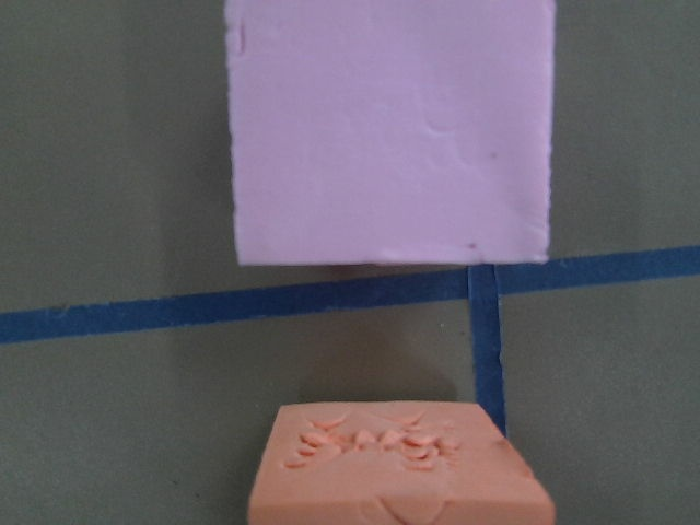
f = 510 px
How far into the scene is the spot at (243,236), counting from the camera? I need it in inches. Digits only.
3.9

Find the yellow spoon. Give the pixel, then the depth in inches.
can't see any yellow spoon

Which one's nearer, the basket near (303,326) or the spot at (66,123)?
not in frame

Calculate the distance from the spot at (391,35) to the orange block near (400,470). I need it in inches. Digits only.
3.6

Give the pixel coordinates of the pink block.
(389,131)

